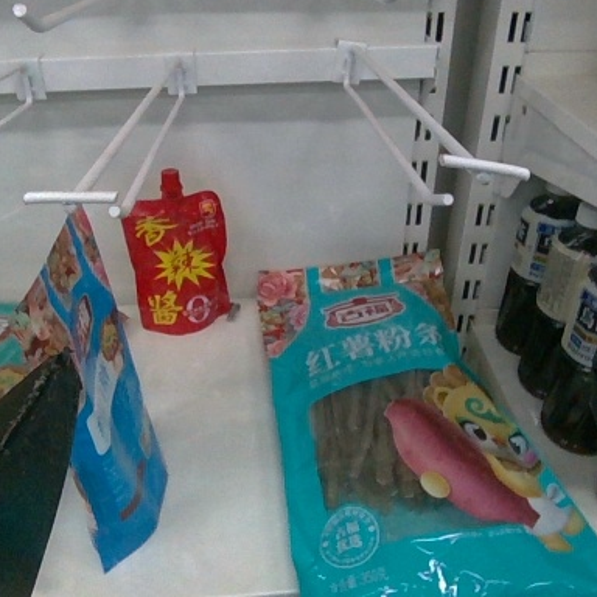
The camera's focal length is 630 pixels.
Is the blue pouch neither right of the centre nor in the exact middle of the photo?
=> yes
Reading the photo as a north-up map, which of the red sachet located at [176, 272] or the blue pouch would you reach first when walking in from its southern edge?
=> the blue pouch
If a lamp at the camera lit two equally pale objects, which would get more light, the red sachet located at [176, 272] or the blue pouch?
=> the blue pouch
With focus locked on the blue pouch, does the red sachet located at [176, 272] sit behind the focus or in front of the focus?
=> behind the focus
